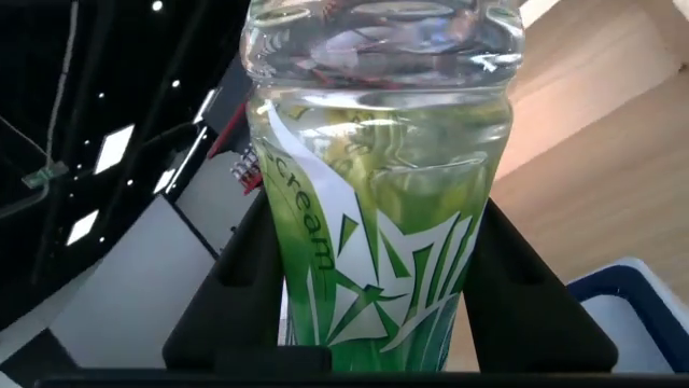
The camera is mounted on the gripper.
<question>Compute the depth of the spot at pixel x=537, y=58 in camera coordinates. Give it in metres. Answer in a sentence.</question>
<answer>The spot at pixel x=537, y=58 sits about 0.425 m away.</answer>
<question>Compute the norm of the vector from the spot at pixel x=607, y=41 to the spot at pixel x=537, y=58. Give it in metres. Tell me briefly.</question>
<answer>About 0.070 m.</answer>
<question>Not the pixel distance, the real one: how far is the spot at pixel x=545, y=112 from the spot at pixel x=660, y=25, in metres? Answer in a sentence.</question>
<answer>I'd say 0.133 m.</answer>
<question>Can you tell how far the spot at pixel x=631, y=349 is from the camera, in metres? Tell me briefly.</question>
<answer>Depth: 0.155 m.</answer>
